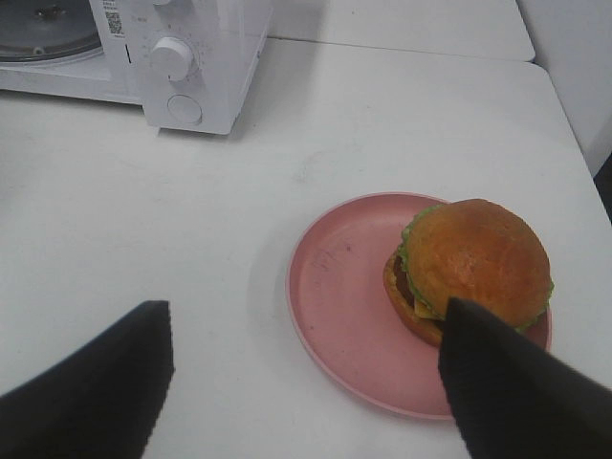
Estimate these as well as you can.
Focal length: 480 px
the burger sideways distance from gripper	right 5 inches
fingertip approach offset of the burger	7 inches
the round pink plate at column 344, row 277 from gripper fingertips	12 inches
